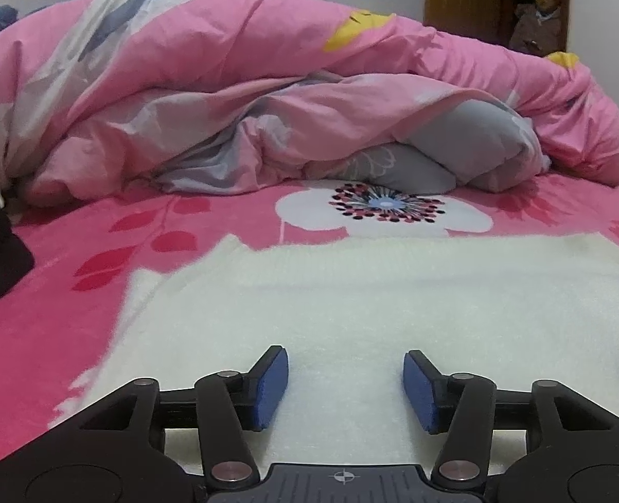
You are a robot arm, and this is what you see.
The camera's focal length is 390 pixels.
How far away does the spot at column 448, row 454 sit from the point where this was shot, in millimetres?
64mm
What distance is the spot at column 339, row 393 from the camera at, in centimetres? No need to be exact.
14cm
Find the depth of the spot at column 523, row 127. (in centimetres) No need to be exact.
42cm
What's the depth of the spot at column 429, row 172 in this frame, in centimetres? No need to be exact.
48cm
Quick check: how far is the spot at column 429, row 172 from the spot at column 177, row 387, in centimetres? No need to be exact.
43cm
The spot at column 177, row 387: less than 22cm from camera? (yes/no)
yes
